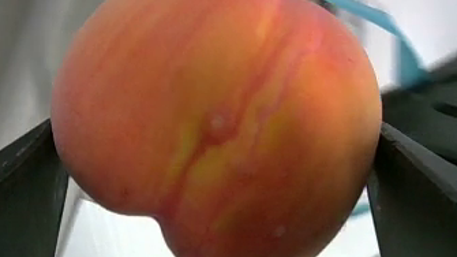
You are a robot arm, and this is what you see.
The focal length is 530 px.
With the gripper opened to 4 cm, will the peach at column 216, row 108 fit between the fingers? no
